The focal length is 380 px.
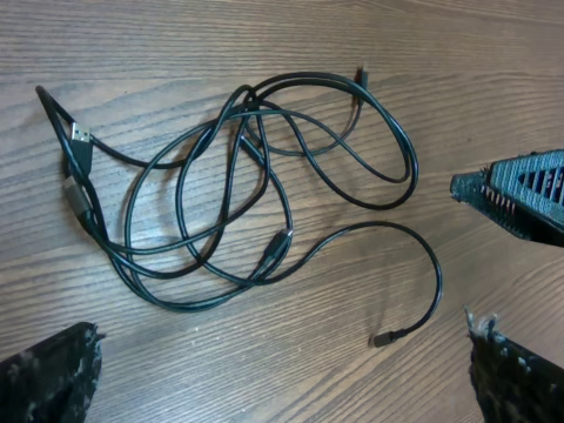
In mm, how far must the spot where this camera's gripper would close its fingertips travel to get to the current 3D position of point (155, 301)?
214

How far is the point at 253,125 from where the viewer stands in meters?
0.35

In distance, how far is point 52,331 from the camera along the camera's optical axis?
0.860 ft

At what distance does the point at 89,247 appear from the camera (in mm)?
279

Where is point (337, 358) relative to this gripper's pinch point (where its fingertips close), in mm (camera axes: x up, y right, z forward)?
(-107, 52, 267)

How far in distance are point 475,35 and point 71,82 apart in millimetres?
510

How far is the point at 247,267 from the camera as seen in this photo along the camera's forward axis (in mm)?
332

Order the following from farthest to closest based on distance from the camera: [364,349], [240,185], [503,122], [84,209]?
1. [503,122]
2. [364,349]
3. [240,185]
4. [84,209]

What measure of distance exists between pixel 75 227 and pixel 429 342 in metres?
0.37

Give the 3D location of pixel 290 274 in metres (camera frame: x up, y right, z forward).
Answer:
(-0.057, 0.008, 0.349)

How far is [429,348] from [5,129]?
0.44 m

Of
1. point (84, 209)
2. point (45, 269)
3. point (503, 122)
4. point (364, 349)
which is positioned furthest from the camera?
point (503, 122)

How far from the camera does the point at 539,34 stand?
1.985 ft

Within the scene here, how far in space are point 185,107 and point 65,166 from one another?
10.3 cm

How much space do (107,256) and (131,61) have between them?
0.508 ft

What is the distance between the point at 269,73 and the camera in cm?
36.4

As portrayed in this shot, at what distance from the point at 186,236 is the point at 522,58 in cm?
58.3

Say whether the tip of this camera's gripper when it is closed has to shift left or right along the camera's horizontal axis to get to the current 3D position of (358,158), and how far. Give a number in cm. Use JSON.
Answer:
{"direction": "right", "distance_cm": 7.4}

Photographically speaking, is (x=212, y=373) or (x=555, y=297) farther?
(x=555, y=297)

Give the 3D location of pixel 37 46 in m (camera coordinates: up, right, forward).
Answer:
(0.119, -0.177, 0.278)

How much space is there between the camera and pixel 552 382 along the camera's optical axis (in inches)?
2.63

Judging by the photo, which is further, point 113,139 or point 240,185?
point 240,185

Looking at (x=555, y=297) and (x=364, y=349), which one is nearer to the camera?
(x=364, y=349)

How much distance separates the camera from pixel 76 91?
28.6cm

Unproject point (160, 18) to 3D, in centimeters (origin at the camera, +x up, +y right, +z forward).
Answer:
(16.2, -10.2, 32.2)

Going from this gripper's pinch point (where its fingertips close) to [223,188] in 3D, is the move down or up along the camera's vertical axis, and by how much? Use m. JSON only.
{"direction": "up", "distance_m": 0.054}

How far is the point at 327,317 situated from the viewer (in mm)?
362
